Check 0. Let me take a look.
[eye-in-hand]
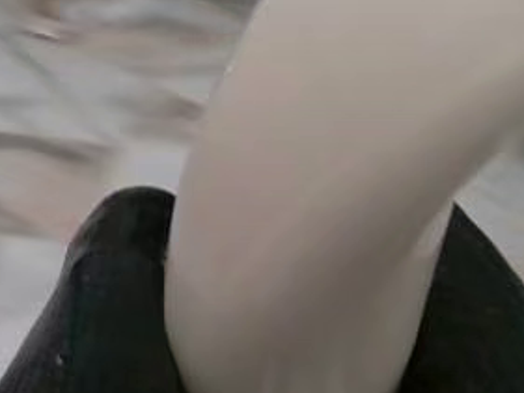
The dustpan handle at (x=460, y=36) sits 7.1 cm from the camera.
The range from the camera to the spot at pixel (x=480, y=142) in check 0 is 7.6 cm.
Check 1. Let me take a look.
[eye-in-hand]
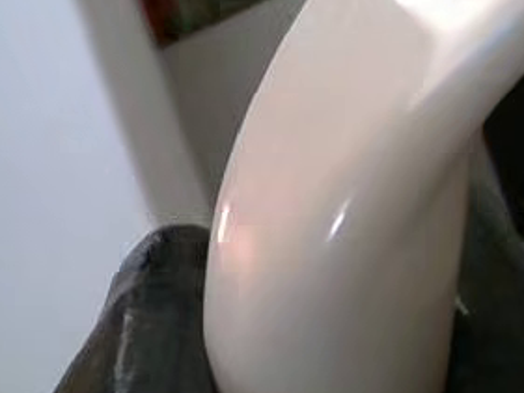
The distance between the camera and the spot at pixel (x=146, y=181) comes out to 91.3 cm.
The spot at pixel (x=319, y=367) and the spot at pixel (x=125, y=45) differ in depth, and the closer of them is the spot at pixel (x=319, y=367).
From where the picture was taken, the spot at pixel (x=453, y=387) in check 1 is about 6.2 cm away.
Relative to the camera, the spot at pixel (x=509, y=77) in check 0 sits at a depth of 7.1 cm.
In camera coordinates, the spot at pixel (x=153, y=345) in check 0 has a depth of 6.2 cm.
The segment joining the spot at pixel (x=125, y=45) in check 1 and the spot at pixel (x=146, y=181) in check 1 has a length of 20.3 cm.
